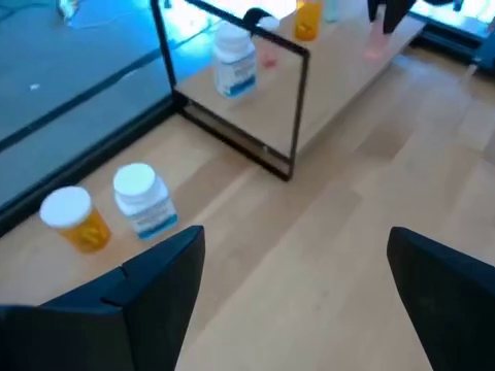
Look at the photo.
Question: How far should the jaws open to grab the white bottle at pixel <144, 201> (cm)? Leave out the unit.
Answer: 4.9

Question: Depth to the white bottle at pixel <144, 201>, please. (Unit: cm) Leave out the unit.
Answer: 31.9

Question: Please determine how far apart the white bottle at pixel <144, 201> and the orange bottle at pixel <72, 218> are. (Unit: cm) Leave out the unit.
Answer: 6.7

